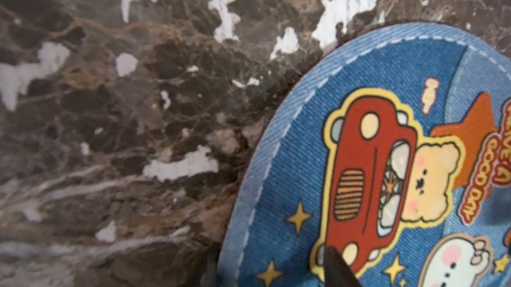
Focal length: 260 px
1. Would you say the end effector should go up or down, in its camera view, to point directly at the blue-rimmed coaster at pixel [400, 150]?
Up
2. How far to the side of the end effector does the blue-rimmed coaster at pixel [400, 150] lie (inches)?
Right by 2.1 in
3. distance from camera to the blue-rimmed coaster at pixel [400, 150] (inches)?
Approx. 4.3 in
